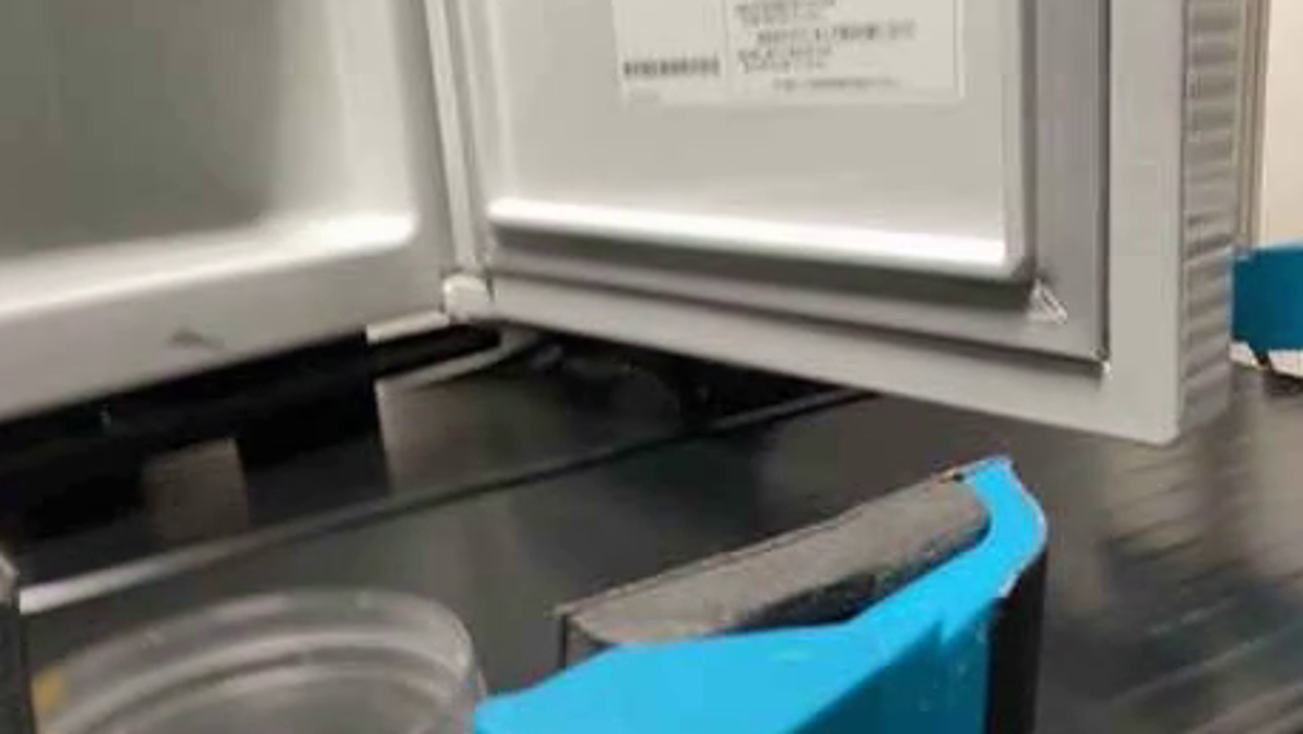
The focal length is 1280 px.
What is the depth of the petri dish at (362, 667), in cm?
28.7
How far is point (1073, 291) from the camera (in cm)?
31.8
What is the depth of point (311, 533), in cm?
40.6
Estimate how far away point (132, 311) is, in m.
0.441
